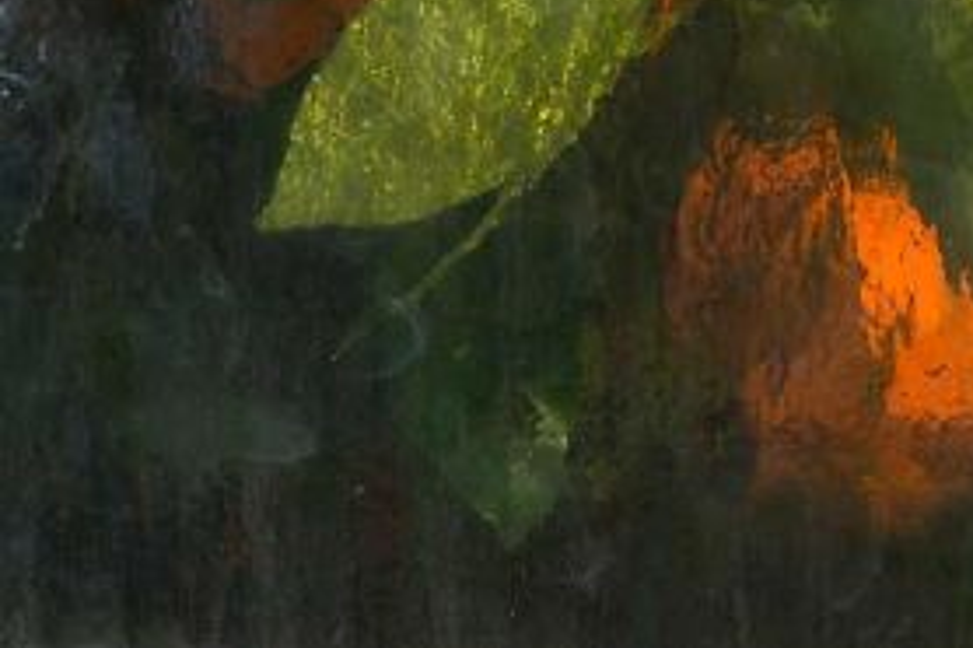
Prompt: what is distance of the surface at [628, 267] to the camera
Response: 84.4 cm

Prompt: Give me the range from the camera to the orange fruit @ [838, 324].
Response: 83.4 cm

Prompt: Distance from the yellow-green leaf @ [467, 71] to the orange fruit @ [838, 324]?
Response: 8.8 cm

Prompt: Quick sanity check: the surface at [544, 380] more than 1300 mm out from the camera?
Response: no

